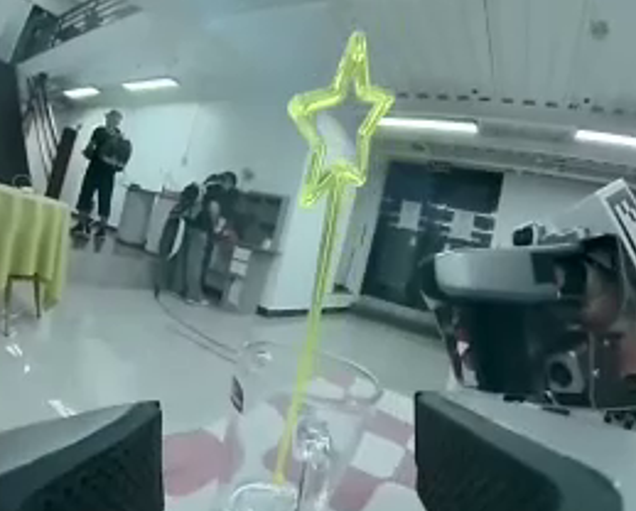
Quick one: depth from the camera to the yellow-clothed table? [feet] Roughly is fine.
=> I'd estimate 4 feet.
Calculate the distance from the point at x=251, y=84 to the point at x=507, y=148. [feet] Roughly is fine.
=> I get 11 feet.
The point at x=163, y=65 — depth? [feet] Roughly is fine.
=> Close to 15 feet.
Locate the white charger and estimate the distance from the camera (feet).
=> No white charger in view, so I can't say.
